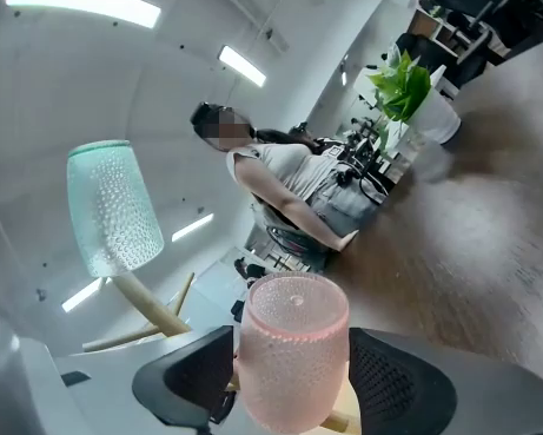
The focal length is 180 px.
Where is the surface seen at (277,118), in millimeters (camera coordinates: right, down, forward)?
(107, -2429, 4146)

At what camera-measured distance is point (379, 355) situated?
50 mm

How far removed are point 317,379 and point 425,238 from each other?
0.824 feet

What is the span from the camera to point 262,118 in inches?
168.52

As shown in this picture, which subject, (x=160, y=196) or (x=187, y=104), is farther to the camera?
(x=160, y=196)

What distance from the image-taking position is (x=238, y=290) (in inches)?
160.51

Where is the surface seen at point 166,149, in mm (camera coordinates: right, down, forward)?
(-1901, -1263, 2984)

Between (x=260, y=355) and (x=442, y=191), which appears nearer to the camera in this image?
(x=260, y=355)

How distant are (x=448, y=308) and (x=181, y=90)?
357.8 centimetres

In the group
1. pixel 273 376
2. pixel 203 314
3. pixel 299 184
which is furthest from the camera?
pixel 203 314

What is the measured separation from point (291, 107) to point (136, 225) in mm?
4525

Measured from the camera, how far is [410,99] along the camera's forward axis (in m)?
0.258

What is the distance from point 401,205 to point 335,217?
0.242 meters

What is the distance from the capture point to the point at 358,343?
6.4 cm

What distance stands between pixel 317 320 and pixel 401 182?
0.497 m

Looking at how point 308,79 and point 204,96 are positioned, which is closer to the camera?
point 204,96

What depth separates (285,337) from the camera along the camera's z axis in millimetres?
66

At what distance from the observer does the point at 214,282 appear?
4.017 meters

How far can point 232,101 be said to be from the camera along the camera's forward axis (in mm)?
3515

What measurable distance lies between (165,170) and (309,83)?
3.511m

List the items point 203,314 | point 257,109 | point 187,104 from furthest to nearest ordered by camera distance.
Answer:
point 257,109, point 203,314, point 187,104

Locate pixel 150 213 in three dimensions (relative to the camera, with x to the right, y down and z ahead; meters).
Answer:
(-0.106, -0.005, 0.143)

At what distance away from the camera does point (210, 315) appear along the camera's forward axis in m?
3.312
